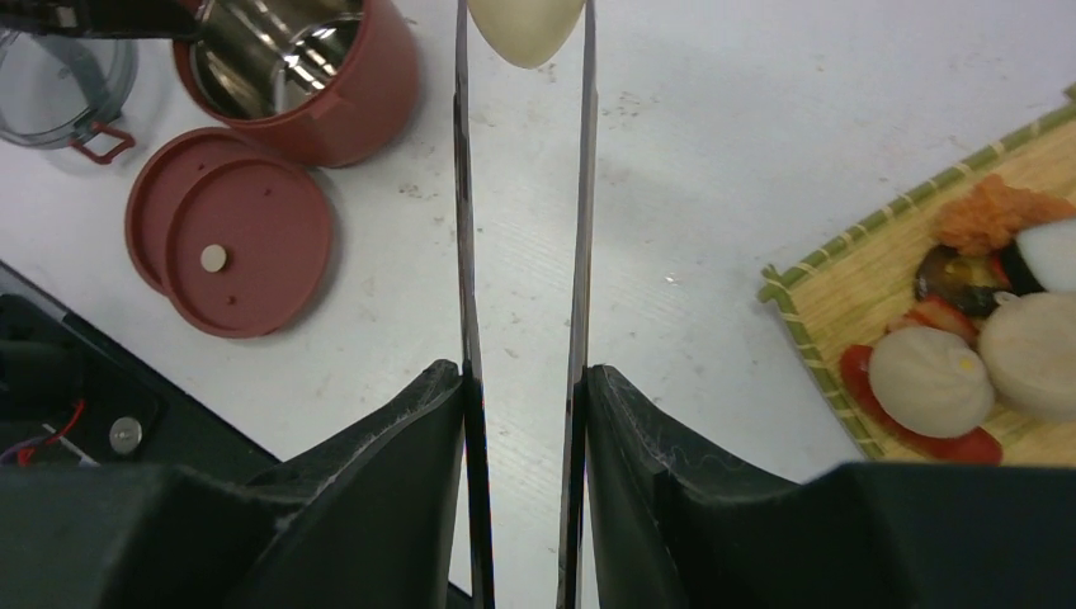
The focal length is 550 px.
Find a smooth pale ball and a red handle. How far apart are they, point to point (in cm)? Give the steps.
Smooth pale ball: pixel (931, 387), depth ≈ 27.3 cm
Red handle: pixel (99, 127), depth ≈ 44.1 cm
Difference in the image plane ≈ 58.2 cm
Depth difference = 44.1 - 27.3 = 16.8 cm
Distance = √(difference in the image plane² + depth difference²) = √(58.2² + 16.8²) = 60.6 cm
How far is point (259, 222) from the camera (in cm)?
42.9
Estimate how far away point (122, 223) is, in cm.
47.2
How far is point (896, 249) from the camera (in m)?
0.334
